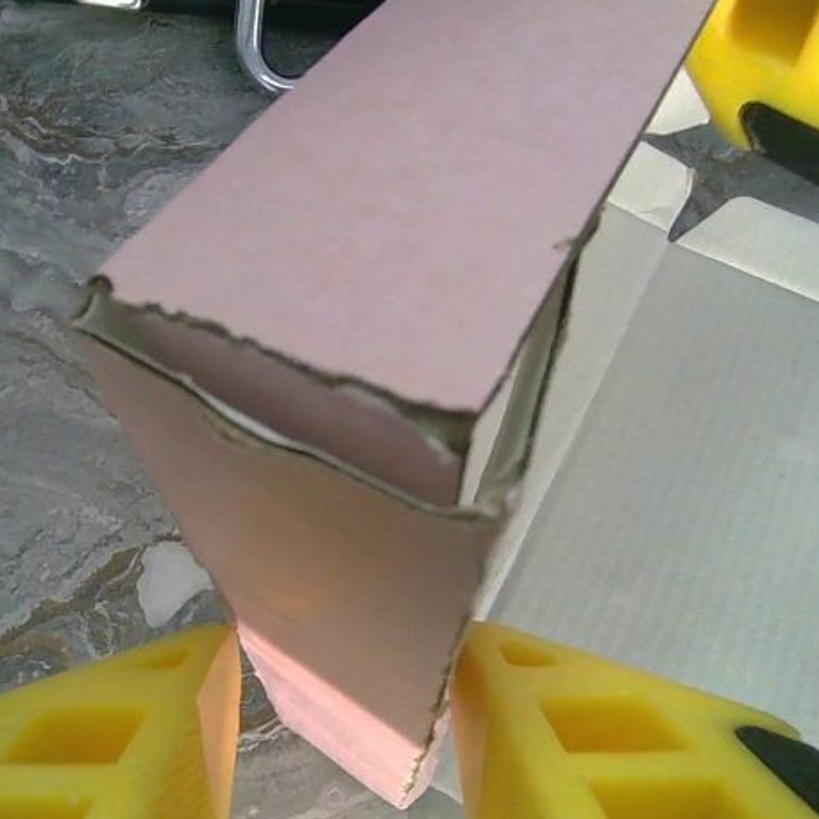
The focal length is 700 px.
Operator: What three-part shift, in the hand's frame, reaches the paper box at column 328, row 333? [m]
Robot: 0.001m left; 0.055m up; 0.024m back
